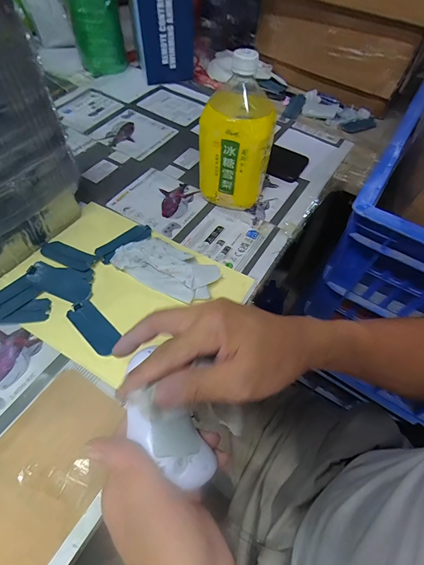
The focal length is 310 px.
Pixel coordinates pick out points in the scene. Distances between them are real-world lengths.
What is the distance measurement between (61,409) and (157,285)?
0.177 meters

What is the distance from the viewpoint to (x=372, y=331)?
28.4 cm

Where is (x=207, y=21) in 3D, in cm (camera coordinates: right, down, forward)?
(-1.2, -72.3, 86.5)

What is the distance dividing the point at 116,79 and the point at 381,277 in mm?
711

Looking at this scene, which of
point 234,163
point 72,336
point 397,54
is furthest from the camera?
point 397,54

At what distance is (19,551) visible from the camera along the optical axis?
0.859 feet

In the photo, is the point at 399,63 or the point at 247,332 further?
the point at 399,63

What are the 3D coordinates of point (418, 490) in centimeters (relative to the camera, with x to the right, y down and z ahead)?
(15.5, 15.6, 23.4)

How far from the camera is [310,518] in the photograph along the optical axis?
1.208 feet

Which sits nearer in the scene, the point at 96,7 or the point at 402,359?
the point at 402,359

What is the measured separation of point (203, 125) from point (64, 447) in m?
0.400

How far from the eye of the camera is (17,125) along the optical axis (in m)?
0.324

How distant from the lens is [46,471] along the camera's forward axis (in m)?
0.292

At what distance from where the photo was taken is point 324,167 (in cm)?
59.6

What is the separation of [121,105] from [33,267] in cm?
43.6

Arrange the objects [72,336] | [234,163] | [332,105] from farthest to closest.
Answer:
[332,105]
[234,163]
[72,336]

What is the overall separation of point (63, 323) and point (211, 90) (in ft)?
2.023

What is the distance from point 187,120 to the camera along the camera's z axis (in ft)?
2.100

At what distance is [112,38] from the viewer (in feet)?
2.240

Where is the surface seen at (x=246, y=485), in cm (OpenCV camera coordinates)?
(4.8, 27.8, 42.7)

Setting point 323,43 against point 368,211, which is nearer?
point 368,211

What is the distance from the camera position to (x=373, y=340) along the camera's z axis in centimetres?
27.5

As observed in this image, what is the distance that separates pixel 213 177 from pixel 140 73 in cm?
45.3
